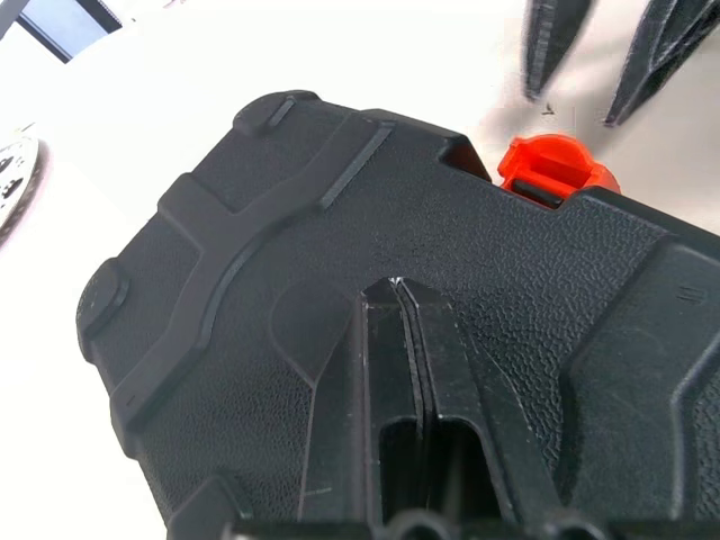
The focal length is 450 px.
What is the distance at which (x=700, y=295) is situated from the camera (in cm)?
8.6

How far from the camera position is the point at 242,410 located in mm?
119

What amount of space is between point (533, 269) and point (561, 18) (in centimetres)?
9.2

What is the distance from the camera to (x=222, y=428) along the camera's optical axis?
0.394ft

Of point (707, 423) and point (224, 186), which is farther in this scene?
point (224, 186)

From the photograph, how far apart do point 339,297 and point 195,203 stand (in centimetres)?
8.1

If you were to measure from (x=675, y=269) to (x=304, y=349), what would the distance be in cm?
8.7

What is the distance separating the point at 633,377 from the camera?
85mm

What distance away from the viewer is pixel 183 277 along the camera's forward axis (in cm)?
15.2

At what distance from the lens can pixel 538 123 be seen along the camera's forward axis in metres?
0.180

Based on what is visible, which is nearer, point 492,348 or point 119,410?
point 492,348

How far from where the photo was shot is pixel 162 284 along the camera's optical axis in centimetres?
15.6

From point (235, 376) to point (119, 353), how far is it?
54 mm

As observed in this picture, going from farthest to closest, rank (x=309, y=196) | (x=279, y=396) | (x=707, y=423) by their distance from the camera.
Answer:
(x=309, y=196), (x=279, y=396), (x=707, y=423)

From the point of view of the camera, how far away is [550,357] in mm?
93

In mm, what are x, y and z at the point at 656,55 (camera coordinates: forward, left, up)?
(121, -82, 60)

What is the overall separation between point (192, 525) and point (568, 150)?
139 mm

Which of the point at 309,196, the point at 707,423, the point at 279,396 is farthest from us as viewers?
the point at 309,196

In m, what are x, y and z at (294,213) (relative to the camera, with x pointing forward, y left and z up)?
(0.142, 0.021, 0.019)

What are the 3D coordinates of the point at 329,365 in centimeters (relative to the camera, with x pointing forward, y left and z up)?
(7.0, 0.5, -1.5)

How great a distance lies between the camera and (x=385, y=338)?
69mm

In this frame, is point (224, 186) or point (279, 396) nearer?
point (279, 396)

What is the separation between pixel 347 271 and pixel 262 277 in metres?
0.029
